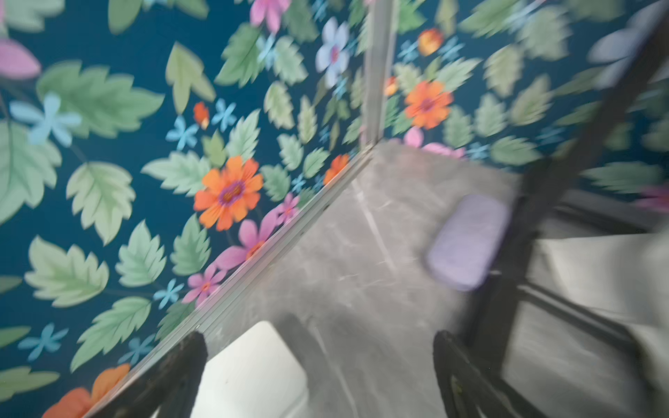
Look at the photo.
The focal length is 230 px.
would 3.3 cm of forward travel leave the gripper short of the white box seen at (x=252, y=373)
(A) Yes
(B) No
A
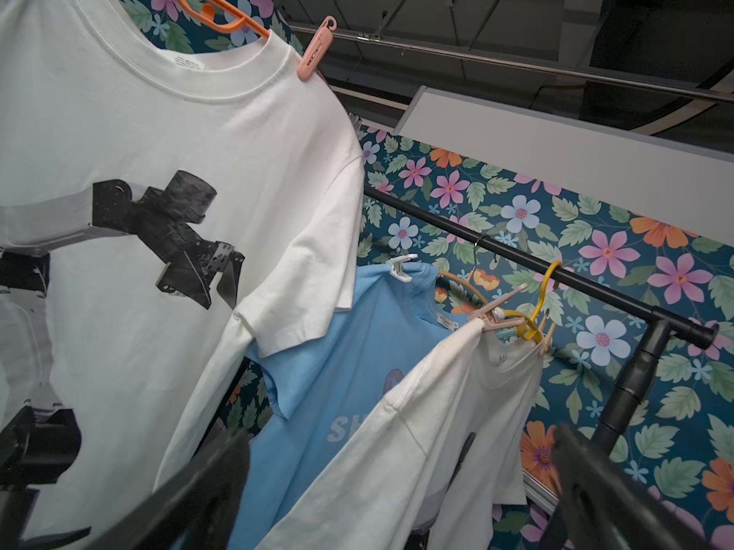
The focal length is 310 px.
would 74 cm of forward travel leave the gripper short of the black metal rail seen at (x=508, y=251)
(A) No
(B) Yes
A
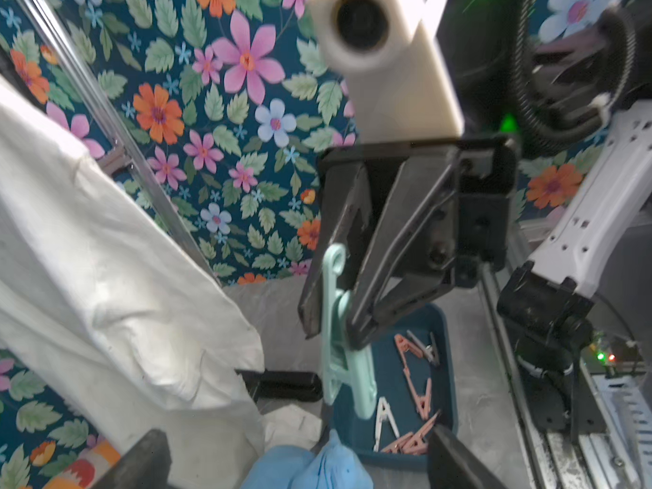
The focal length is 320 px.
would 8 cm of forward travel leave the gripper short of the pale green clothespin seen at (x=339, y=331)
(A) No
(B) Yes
A
